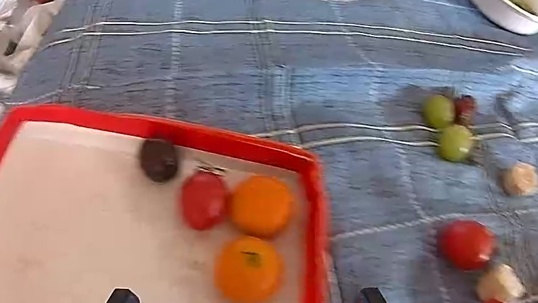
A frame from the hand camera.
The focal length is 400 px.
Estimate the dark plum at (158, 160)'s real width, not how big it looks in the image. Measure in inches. 0.9 in
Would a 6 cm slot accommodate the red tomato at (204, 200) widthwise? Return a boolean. true
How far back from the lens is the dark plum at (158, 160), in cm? 22.6 cm
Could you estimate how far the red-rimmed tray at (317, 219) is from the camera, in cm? 21.8 cm
